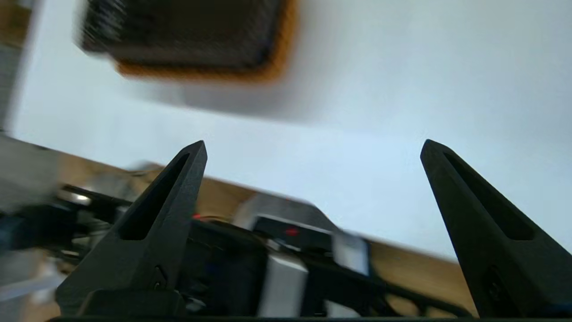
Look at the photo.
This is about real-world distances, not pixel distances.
Q: What's the length of the vector from the spot at pixel column 408, row 28 to the spot at pixel column 222, row 117? No need to be exact.
A: 0.31 metres
Q: In three-dimensional space, how far apart are the spot at pixel column 422, row 192 and the spot at pixel column 509, row 96? No need to be exact.
A: 0.15 metres
Q: Tell me which of the spot at pixel column 212, row 171 and the spot at pixel column 123, row 85 is more distant from the lens.
A: the spot at pixel column 123, row 85
